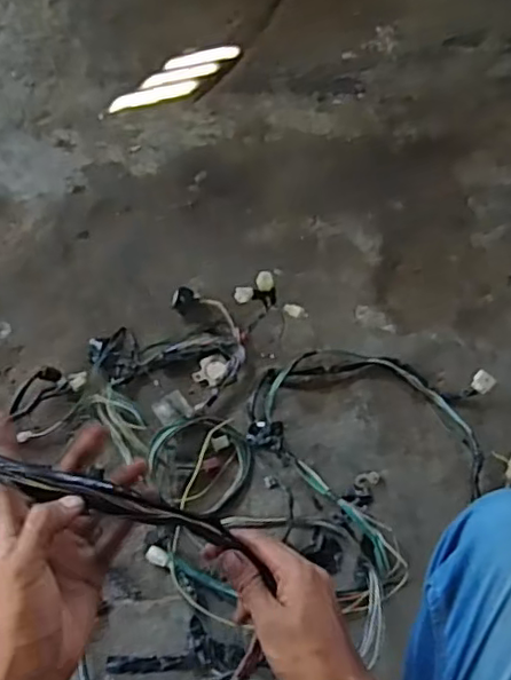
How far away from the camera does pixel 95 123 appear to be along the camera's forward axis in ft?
3.923

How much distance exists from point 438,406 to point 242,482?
0.951ft

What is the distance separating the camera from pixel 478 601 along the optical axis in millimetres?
466

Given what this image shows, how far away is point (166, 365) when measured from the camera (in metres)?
0.941

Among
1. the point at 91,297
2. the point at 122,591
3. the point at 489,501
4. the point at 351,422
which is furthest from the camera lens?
the point at 91,297

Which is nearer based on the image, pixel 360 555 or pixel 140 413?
pixel 360 555

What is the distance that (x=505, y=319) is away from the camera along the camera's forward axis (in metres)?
1.002

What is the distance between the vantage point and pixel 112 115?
1.208m

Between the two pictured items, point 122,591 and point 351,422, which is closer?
point 122,591

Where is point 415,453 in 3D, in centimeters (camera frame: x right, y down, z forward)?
(21.2, 15.5, 87.6)

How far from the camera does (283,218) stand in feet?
3.596

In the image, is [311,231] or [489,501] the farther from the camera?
[311,231]

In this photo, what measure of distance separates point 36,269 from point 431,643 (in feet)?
2.663

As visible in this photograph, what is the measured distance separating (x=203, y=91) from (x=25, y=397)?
0.661 m

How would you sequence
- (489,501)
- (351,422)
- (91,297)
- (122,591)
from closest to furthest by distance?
(489,501), (122,591), (351,422), (91,297)

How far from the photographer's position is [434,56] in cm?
130.2

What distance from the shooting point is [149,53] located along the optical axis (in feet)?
4.208

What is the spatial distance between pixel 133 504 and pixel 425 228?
79.0 centimetres

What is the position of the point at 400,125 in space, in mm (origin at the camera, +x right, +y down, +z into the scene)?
(253, -368, 1225)

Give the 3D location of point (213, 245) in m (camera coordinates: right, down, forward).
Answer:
(-0.066, -0.141, 1.065)

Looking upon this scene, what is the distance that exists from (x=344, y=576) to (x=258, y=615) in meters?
0.344

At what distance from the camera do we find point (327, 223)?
1.099 m

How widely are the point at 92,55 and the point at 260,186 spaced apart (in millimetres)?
426
